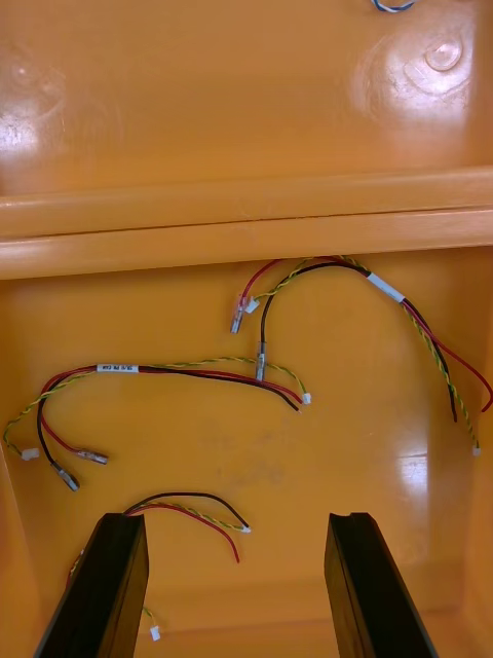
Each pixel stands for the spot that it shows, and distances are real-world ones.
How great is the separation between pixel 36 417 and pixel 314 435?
169 mm

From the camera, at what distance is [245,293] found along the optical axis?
0.22 meters

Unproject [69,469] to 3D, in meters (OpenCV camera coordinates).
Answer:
(-0.105, 0.088, 0.251)

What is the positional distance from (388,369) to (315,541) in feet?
0.43

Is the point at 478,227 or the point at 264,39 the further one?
the point at 264,39

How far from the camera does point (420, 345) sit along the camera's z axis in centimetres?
24.0

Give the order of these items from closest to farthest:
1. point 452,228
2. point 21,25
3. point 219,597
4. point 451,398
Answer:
point 452,228
point 21,25
point 451,398
point 219,597

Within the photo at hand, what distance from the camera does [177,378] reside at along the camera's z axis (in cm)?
23.9

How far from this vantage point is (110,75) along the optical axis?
0.641 feet

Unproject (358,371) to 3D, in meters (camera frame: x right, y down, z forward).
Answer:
(0.073, 0.026, 0.243)

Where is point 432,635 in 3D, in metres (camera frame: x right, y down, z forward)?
(0.138, 0.217, 0.283)

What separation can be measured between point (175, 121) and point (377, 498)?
0.26 meters

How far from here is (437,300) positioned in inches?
9.22

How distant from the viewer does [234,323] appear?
22.6 centimetres

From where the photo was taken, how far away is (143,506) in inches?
10.22

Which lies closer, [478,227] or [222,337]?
[478,227]

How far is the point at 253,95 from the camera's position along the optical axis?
0.20 meters

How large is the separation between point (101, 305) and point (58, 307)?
2.4 centimetres

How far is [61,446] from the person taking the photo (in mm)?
247

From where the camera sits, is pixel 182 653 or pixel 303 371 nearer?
pixel 303 371

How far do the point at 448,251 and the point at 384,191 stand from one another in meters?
0.10

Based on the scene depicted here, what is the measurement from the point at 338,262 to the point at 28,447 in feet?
0.70

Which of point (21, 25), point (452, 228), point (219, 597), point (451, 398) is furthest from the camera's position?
point (219, 597)
